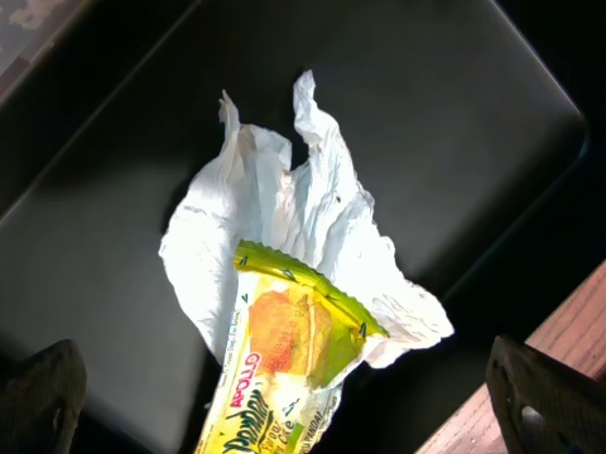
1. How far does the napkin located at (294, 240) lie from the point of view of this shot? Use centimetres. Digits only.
15.4
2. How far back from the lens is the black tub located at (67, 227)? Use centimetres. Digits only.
15.7
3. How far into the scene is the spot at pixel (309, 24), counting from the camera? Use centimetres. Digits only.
16.4
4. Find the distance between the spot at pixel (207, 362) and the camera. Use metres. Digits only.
0.179
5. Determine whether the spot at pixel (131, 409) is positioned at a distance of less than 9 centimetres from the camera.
no
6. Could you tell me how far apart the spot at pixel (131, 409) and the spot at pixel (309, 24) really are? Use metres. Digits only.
0.180
